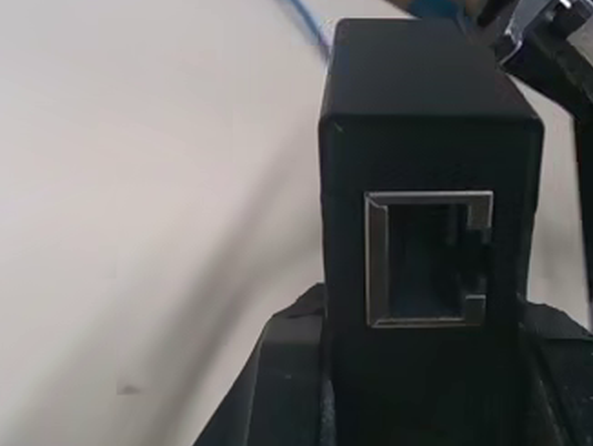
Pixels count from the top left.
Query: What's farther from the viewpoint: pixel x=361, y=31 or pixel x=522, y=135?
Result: Pixel x=361, y=31.
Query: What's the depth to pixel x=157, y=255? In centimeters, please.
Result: 27.5 centimeters.
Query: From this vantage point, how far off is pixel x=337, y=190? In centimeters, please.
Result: 7.3 centimeters.
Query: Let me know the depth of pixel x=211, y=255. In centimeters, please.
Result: 28.8 centimeters.
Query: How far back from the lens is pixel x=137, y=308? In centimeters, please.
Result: 25.0 centimeters.
